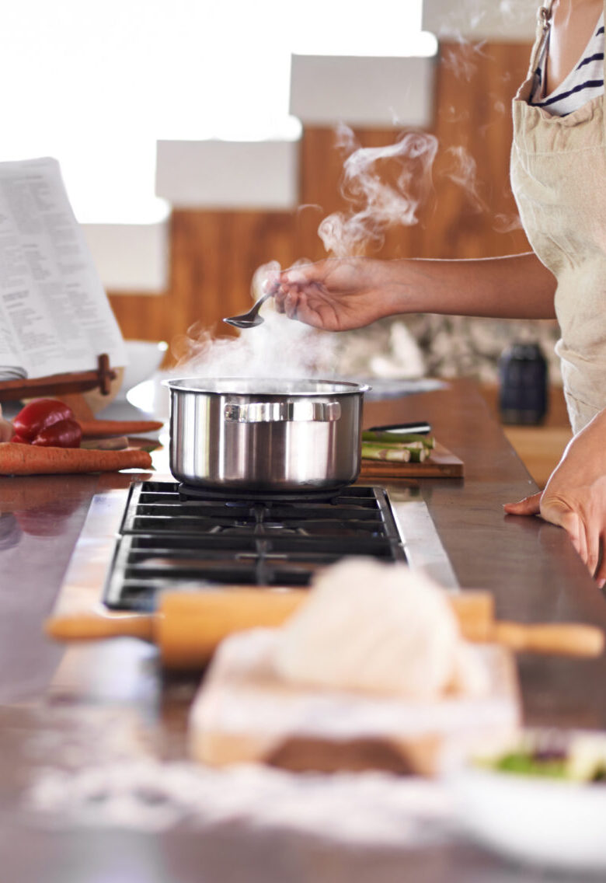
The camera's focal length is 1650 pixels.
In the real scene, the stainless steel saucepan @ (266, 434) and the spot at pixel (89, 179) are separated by 2.8 metres, point to point.
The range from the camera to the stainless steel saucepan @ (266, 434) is 1.6 metres.
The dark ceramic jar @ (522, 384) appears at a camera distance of 3.3 metres.
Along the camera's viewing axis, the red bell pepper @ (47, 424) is 1.9 metres out.
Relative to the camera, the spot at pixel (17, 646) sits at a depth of 1.3 metres.
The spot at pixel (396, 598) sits 1.1 metres from the camera.
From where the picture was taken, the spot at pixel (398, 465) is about 1.9 metres away.
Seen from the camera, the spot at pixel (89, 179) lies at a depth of 4.2 metres.
